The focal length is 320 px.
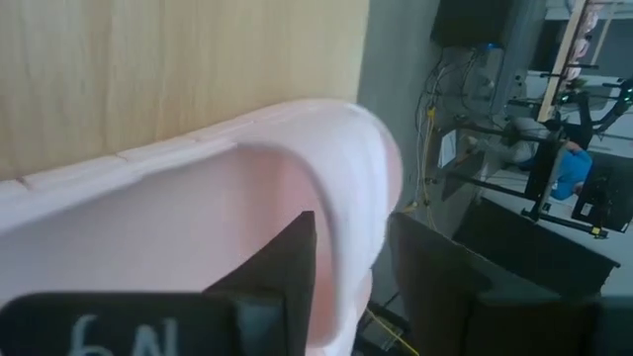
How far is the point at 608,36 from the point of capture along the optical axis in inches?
94.76

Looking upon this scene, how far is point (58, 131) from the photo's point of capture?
0.10 m

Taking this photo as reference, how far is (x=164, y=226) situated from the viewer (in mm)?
113

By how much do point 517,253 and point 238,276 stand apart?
14.067 feet

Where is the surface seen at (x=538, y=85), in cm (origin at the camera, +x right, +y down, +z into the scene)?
(167.6, -68.6, 240.9)

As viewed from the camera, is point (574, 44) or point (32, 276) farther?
point (574, 44)

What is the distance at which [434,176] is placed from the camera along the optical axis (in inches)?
122.74

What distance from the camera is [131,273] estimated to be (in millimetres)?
108

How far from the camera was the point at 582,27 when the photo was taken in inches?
84.76

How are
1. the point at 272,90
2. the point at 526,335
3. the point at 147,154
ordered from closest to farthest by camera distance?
the point at 526,335
the point at 147,154
the point at 272,90

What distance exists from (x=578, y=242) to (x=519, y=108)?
2042 millimetres

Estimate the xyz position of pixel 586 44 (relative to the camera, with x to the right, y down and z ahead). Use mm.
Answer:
(1920, -936, 2274)

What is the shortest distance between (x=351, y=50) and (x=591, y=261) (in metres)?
4.39

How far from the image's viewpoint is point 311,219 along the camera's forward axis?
0.10 m

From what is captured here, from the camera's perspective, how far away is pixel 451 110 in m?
2.88

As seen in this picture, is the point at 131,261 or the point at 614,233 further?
the point at 614,233

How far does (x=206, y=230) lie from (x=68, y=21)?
0.260ft

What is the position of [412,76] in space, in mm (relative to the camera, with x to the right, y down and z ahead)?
(684, -708, 2281)

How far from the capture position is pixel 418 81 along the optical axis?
2.37m

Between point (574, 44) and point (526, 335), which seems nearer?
point (526, 335)

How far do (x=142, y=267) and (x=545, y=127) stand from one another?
3.15m

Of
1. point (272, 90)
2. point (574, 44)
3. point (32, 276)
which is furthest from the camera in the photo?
point (574, 44)

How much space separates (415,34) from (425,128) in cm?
81.2
